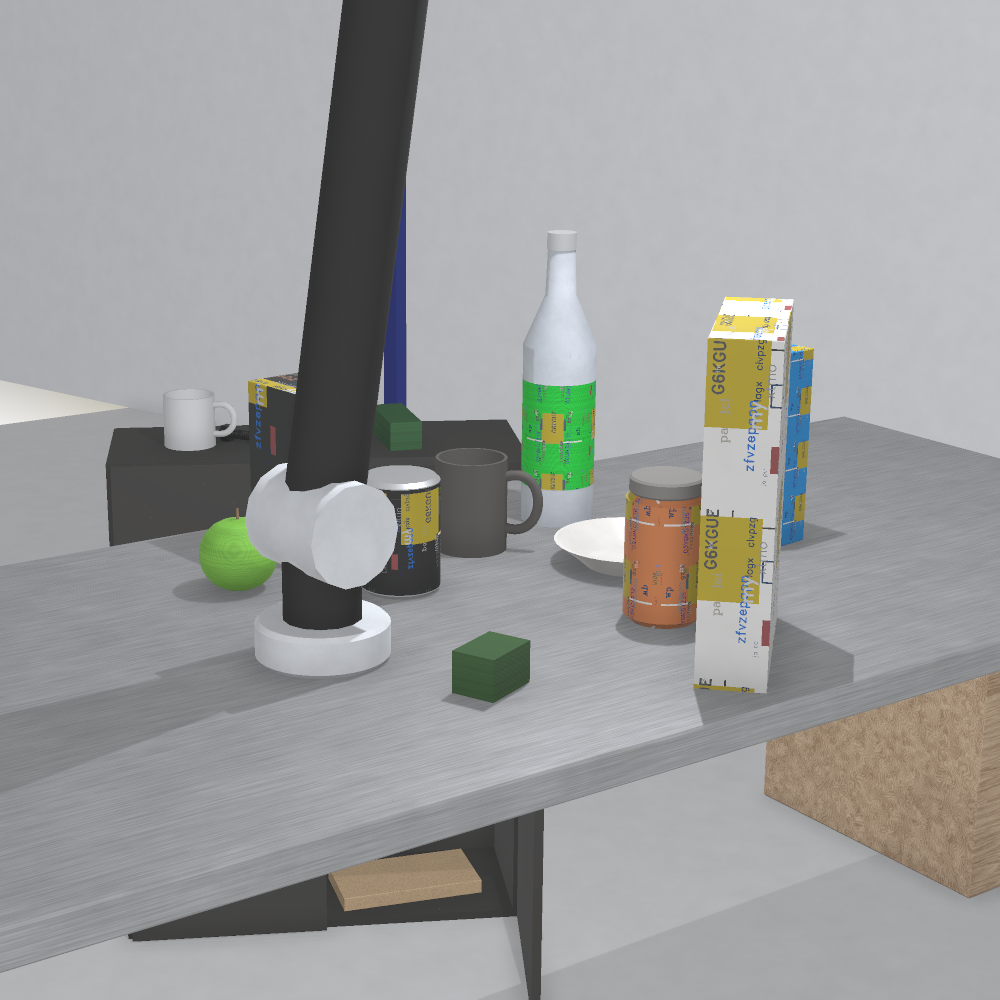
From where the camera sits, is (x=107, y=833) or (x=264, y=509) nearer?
(x=107, y=833)

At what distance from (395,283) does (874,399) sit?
133.0cm

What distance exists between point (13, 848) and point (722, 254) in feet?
13.10

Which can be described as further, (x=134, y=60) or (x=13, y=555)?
(x=134, y=60)

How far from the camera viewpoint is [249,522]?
1.57 metres

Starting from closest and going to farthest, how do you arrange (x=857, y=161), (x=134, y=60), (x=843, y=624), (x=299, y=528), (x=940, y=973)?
1. (x=299, y=528)
2. (x=843, y=624)
3. (x=940, y=973)
4. (x=857, y=161)
5. (x=134, y=60)

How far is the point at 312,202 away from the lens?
19.296ft

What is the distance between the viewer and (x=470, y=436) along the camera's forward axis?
301.5 centimetres

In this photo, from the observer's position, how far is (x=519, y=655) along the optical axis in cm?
152.7

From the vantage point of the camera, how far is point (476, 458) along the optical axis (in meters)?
1.91

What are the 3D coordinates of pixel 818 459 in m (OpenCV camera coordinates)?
(0.377, -0.048, 2.251)

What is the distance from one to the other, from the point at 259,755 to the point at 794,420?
28.56 inches

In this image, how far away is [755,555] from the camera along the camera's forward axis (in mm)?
1497

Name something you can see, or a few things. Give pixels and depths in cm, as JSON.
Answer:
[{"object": "bottle", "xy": [559, 395], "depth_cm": 193.1}, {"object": "mug", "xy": [479, 502], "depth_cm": 185.2}]

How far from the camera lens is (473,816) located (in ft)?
4.42

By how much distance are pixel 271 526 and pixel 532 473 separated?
1.554 feet

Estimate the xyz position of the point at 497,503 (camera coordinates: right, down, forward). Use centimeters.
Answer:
(-0.2, 0.3, 186.3)

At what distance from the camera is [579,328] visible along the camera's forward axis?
192.8cm
